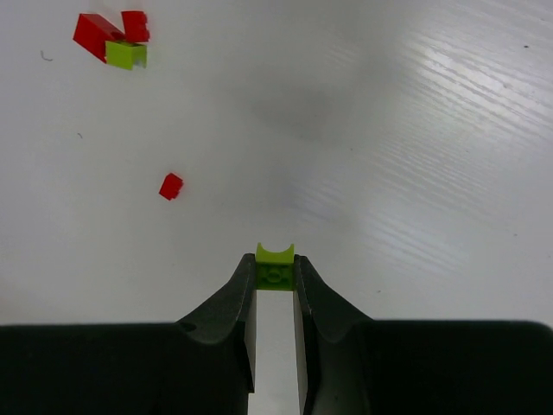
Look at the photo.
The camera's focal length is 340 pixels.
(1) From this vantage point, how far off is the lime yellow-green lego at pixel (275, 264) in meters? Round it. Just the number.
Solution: 0.13
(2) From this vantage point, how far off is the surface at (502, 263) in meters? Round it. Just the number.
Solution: 0.21
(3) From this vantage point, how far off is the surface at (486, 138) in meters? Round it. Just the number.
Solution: 0.18
